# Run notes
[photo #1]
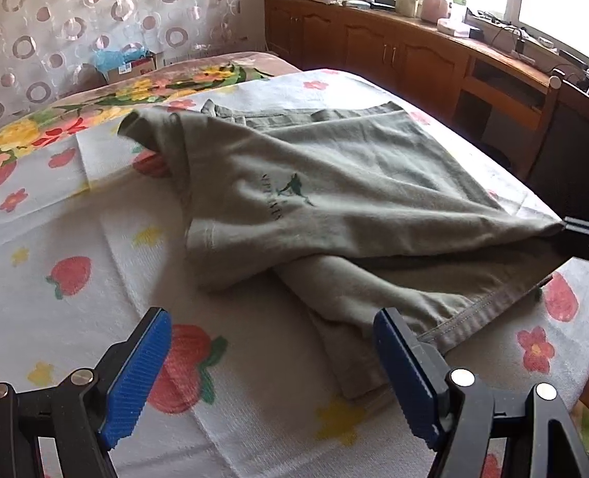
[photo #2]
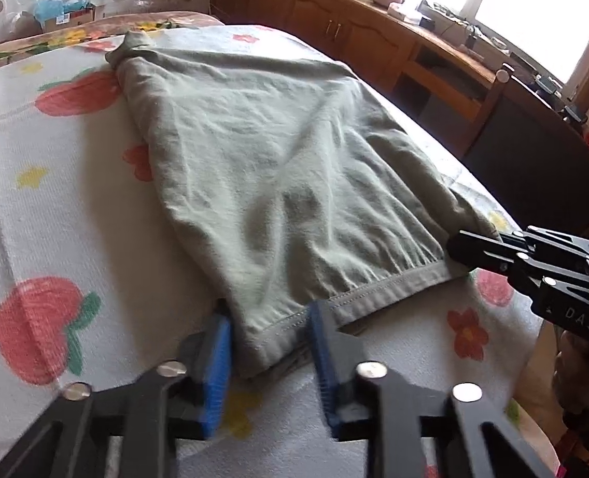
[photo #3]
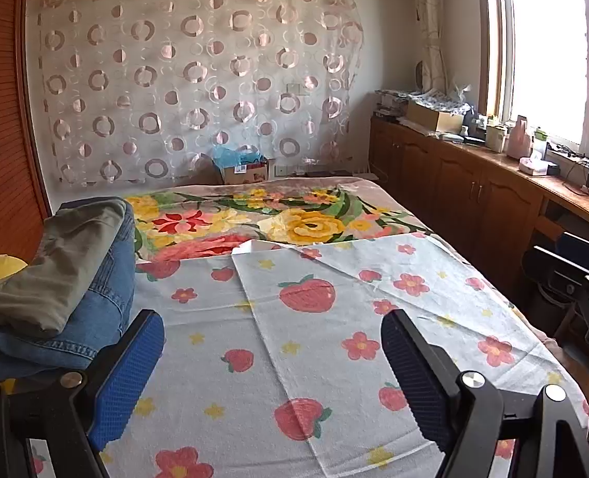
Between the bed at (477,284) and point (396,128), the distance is 189.3 centimetres.
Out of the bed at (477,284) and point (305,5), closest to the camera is the bed at (477,284).
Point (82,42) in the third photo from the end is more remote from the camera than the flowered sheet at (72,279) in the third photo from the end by 116.8 centimetres.
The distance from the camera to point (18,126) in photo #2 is 16.4 centimetres.
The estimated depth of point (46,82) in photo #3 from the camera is 147.3 centimetres.
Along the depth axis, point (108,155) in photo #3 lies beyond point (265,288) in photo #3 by 142.3 centimetres.
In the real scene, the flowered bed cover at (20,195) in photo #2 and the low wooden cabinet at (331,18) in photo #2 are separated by 163.3 centimetres, point to point.
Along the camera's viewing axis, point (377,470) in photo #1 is 12.2 centimetres out.
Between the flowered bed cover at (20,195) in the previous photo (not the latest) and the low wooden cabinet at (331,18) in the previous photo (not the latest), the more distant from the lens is the low wooden cabinet.
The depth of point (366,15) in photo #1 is 135.0 centimetres.
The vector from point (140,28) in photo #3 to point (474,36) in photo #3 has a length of 221.0 centimetres.
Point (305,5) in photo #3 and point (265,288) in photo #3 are 216.4 centimetres apart.
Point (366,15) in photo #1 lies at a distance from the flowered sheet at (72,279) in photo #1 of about 174.8 centimetres.
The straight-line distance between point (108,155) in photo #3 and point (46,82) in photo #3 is 72.0 centimetres.
